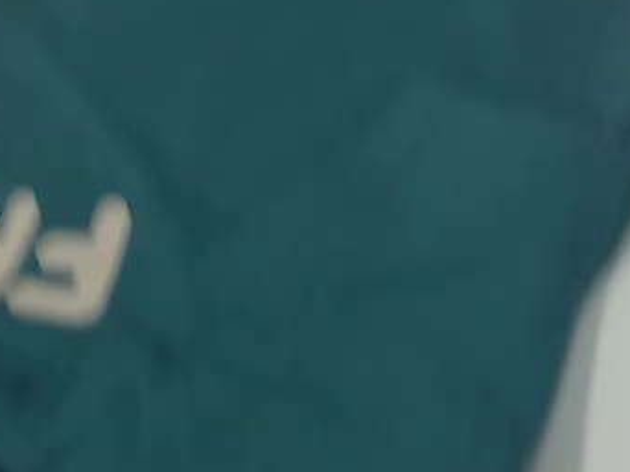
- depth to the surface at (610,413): 0.311 metres
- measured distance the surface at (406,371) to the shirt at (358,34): 0.134 metres
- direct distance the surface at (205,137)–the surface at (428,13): 0.088 metres
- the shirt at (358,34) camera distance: 0.400 metres
